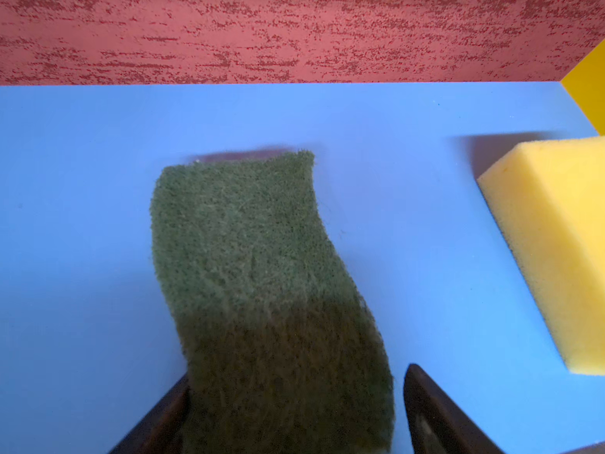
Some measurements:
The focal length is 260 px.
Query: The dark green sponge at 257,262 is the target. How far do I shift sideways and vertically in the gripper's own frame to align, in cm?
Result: Go 1.8 cm left and 3.3 cm up.
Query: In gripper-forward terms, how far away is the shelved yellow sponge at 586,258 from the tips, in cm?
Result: About 3.0 cm.
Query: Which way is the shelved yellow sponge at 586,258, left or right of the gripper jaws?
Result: Right, that's it.
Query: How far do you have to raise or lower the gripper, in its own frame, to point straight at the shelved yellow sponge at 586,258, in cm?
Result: You'd move 3.0 cm up.
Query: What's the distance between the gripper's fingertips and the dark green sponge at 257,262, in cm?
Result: 4.3 cm in a straight line.
